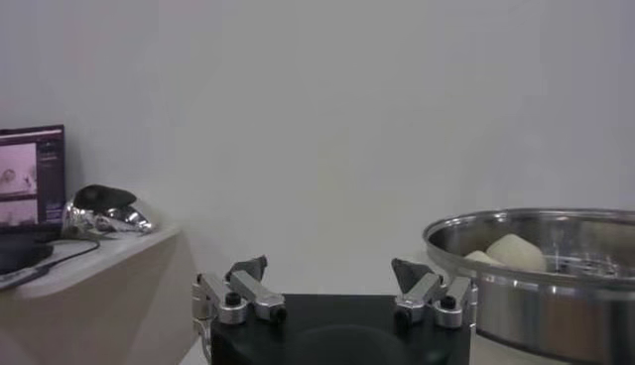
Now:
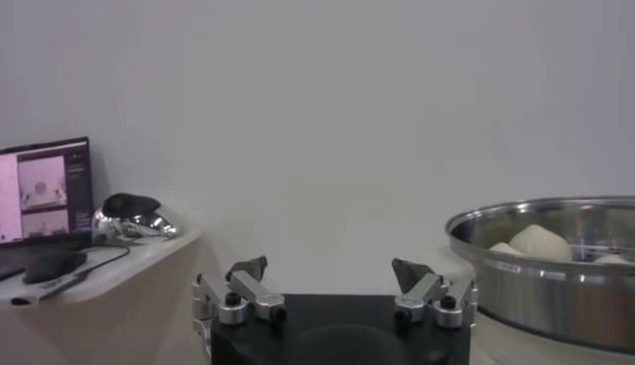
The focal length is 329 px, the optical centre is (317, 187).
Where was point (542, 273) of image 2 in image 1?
[515, 283]
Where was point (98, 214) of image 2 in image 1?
[70, 206]
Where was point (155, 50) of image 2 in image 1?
[138, 39]
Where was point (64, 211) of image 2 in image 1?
[34, 201]
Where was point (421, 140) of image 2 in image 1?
[405, 145]
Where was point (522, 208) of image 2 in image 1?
[500, 217]
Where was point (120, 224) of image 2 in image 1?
[93, 217]
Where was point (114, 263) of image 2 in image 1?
[81, 257]
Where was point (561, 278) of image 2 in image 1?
[533, 288]
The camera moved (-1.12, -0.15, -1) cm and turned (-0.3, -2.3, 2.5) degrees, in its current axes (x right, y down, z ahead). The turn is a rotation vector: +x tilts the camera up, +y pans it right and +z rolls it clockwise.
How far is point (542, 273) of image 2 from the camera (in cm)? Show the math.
Same point in image 1: (515, 283)
Lens distortion: small
Without the rotation = (515, 283) rotated by (0.3, 2.3, -2.5) degrees = (537, 274)
Parallax in x = 537 - 542 = -5 px, too small to triangulate
Depth by eye ≈ 28.5 cm
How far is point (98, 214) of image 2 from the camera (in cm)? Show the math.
Same point in image 1: (70, 206)
Lens distortion: small
Without the rotation = (70, 206) rotated by (0.3, 2.3, -2.5) degrees = (91, 214)
Parallax in x = 91 - 98 = -7 px, too small to triangulate
Depth by eye ≈ 75.3 cm
